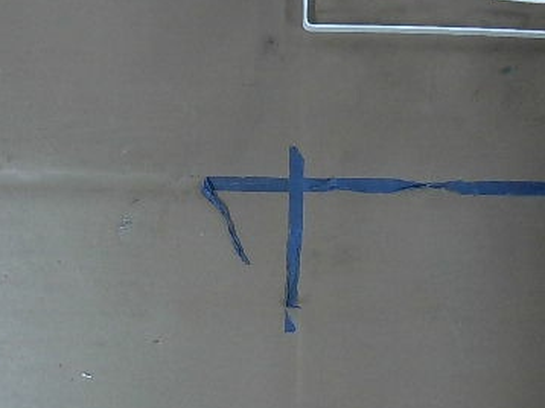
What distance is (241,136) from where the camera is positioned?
488mm

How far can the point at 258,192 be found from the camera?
49.0 cm

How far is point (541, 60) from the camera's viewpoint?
19.72 inches

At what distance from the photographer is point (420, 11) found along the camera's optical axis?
495 millimetres

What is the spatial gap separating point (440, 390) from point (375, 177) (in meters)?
0.154

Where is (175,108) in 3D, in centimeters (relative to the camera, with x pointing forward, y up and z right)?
(48.5, 6.6, -6.7)

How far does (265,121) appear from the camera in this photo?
48.9 cm

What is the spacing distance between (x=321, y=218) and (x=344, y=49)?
11.8 centimetres

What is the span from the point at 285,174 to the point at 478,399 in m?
0.205

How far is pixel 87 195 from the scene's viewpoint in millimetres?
483

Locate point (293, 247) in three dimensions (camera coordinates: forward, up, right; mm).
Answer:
(492, -30, 14)

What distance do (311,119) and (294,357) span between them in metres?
0.165

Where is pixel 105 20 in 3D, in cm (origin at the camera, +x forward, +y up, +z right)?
(48.1, 12.7, -11.5)

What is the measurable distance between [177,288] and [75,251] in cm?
7.5

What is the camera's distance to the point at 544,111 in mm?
501

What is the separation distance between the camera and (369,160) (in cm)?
49.4

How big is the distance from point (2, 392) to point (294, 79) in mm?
295

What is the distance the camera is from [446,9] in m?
0.496
